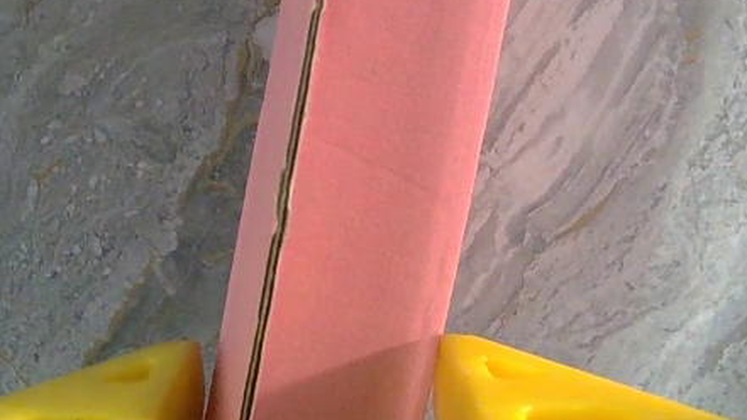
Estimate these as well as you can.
camera view, up or down, to get the fingers pointed at the box at <383, 109>
Tell me briefly.
Direction: up.
How far should the hand move laterally to line up with the box at <383, 109>? (in centimetres) Tell me briefly.
Around 0.8 centimetres right.
